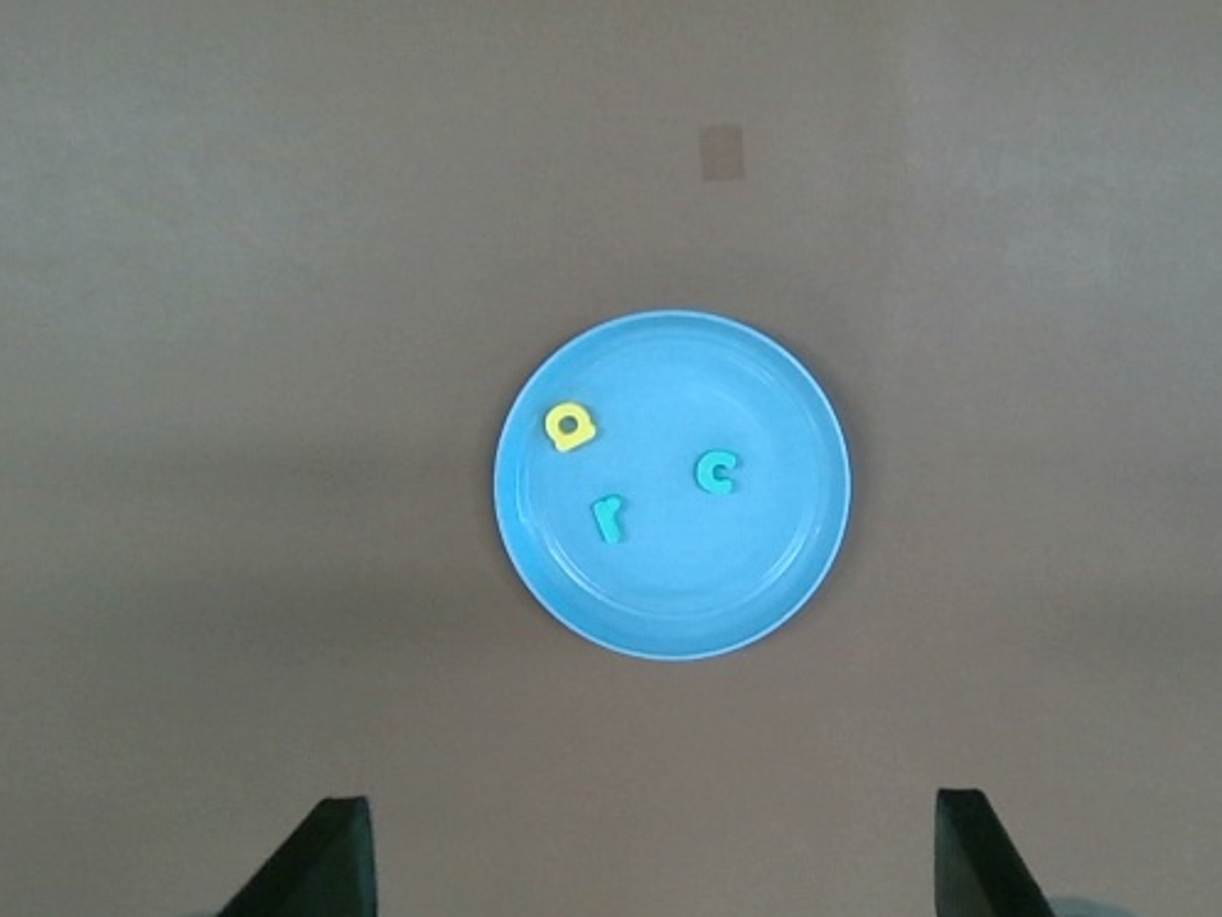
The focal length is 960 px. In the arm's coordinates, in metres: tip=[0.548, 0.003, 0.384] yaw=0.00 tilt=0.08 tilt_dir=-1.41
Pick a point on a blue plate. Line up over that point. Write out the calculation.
Blue plate: at (672, 458)
Where the gripper would land: (694, 454)
Gap right in the picture ≈ -0.012 m
Gap up in the picture ≈ -0.002 m
Picture right, in the arm's axes = (cos(yaw), sin(yaw)) = (cos(0.00), sin(0.00)) = (1.000, 0.000)
Picture up, in the arm's axes = (-sin(yaw), cos(yaw)) = (0.000, 1.000)
Move = gap right × picture right + gap up × picture up = -0.012 × (1.000, 0.000) + (-0.002) × (0.000, 1.000) = (-0.012, -0.002) m
New position = tip + move = (0.548, 0.003) + (-0.012, -0.002) = (0.536, 0.001) m
Distance to move = √((-0.012)² + (-0.002)²) = 0.012 m
Lined up to begin with (within 0.02 m)? 0.012 < 0.02, so yes
